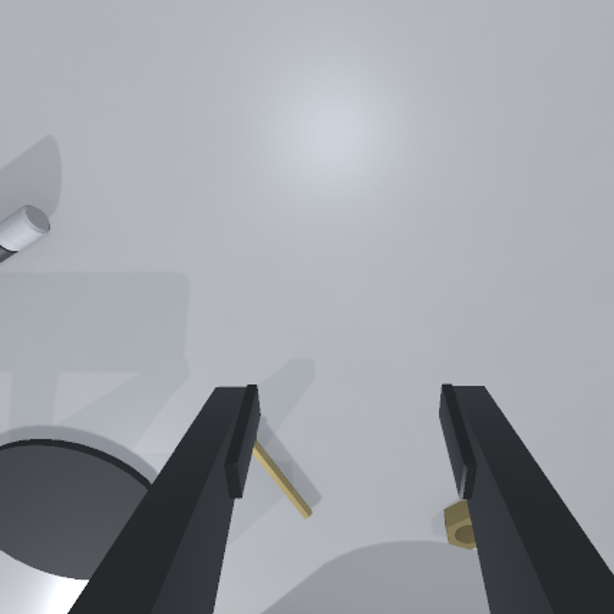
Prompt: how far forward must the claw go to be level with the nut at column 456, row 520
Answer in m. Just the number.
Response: 0.07

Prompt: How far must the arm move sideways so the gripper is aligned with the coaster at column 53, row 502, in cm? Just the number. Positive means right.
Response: -14

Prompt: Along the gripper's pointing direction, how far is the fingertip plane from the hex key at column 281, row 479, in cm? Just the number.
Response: 7

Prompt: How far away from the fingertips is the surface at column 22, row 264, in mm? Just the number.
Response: 140

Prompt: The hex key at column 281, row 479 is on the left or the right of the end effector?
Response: left

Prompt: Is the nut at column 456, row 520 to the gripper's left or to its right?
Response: right

